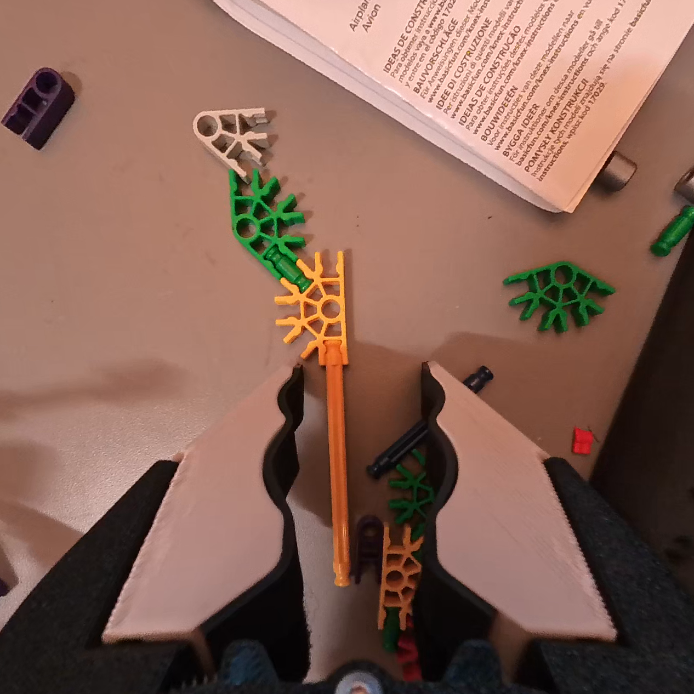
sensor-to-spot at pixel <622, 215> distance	16.0 centimeters.
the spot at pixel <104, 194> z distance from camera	16.2 centimeters.
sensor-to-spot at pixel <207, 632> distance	5.7 centimeters.
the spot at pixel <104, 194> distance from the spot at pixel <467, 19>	12.8 centimeters.
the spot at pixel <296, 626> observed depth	14.8 centimeters.
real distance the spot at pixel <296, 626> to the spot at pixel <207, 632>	11.0 centimeters.
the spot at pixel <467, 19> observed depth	15.0 centimeters.
